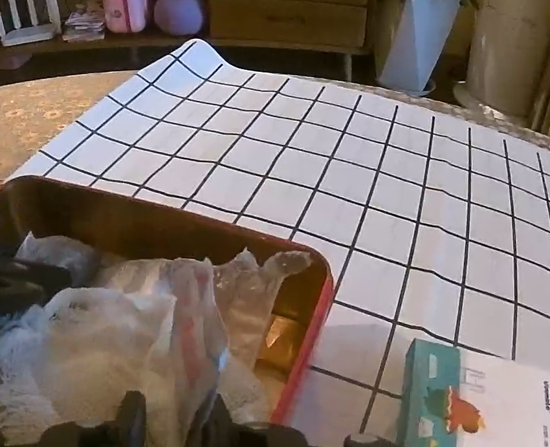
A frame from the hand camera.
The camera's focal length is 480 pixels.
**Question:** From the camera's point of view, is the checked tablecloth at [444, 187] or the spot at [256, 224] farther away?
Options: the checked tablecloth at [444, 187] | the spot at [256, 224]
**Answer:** the checked tablecloth at [444, 187]

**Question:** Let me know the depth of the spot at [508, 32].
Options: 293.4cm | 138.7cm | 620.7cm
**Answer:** 138.7cm

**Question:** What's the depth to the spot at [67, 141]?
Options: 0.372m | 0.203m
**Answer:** 0.372m

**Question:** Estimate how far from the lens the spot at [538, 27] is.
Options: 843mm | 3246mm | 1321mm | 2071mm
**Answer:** 1321mm

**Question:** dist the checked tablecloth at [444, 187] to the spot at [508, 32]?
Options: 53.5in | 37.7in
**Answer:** 53.5in

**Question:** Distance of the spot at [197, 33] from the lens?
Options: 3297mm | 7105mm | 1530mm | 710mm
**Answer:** 1530mm

